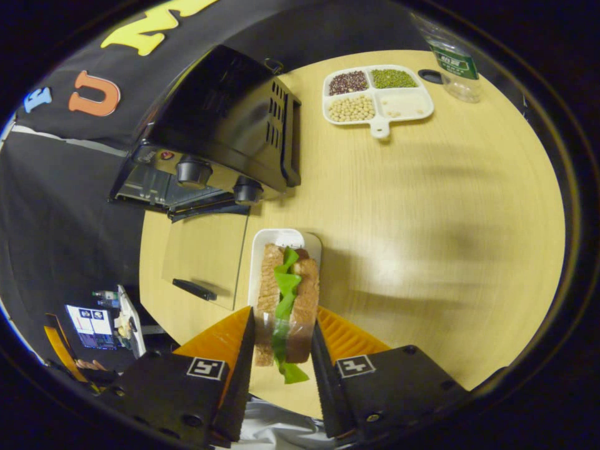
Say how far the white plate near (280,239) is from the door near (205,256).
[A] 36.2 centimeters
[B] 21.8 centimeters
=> [B] 21.8 centimeters
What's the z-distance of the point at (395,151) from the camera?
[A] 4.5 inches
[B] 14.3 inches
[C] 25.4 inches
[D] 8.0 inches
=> [D] 8.0 inches
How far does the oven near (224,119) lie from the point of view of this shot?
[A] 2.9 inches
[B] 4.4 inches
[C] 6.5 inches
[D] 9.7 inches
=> [C] 6.5 inches
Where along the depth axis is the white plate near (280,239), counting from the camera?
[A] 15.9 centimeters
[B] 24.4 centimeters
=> [B] 24.4 centimeters
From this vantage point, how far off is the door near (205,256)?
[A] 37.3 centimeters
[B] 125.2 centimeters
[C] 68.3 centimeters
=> [A] 37.3 centimeters
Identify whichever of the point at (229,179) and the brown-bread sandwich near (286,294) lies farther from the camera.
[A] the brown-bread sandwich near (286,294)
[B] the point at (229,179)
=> [B] the point at (229,179)
